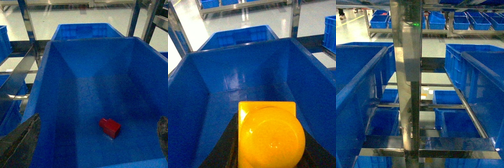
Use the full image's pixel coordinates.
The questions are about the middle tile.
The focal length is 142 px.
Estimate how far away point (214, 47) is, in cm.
75.9
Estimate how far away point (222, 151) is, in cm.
6.2
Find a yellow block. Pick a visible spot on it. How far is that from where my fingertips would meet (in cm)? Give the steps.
Where the fingertips would meet: pixel (260, 119), depth ≈ 10.0 cm
Yellow block: pixel (270, 136), depth ≈ 6.2 cm
Ahead = object depth - fingertip depth = 6.2 - 10.0 = -3.8 cm
Right of the fingertips ≈ 0.1 cm
Down from the fingertips ≈ -0.1 cm
Distance = √(ahead² + right² + down²) = √((-3.8)² + 0.1² + (-0.1)²) = 3.8 cm
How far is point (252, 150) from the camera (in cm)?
6.3
